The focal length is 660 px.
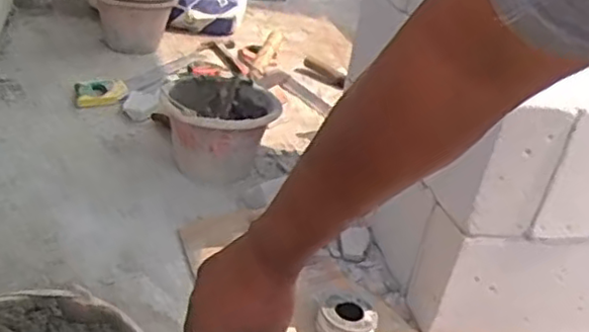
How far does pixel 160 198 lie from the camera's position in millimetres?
1289

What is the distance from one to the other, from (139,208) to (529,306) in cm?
70.4

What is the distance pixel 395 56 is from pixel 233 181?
0.931 m

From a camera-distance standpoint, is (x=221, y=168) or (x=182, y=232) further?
(x=221, y=168)

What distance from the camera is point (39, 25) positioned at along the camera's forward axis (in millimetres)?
2101

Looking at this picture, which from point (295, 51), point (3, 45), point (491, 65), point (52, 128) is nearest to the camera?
point (491, 65)

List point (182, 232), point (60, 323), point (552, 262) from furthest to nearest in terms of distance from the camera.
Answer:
point (182, 232) → point (552, 262) → point (60, 323)

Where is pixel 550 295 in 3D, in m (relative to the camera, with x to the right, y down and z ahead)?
(0.387, 0.197, 1.041)

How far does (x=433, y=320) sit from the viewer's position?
1.005m

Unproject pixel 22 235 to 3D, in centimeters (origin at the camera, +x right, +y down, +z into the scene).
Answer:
(-46.8, 11.9, 108.9)

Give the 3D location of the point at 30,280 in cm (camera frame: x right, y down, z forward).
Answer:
(-42.0, 18.3, 100.6)

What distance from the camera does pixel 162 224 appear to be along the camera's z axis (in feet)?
3.917

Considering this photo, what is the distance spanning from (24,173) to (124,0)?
2.650ft

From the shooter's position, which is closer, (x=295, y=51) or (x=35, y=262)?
(x=35, y=262)

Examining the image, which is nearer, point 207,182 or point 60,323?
point 60,323

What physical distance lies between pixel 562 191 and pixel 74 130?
103.3 cm

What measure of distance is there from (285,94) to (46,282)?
0.955 meters

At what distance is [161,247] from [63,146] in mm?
433

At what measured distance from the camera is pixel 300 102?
70.98 inches

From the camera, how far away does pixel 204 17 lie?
87.37 inches

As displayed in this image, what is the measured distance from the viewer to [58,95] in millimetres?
1650

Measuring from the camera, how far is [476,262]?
97.1 cm

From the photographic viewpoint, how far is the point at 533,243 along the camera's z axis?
98.7cm
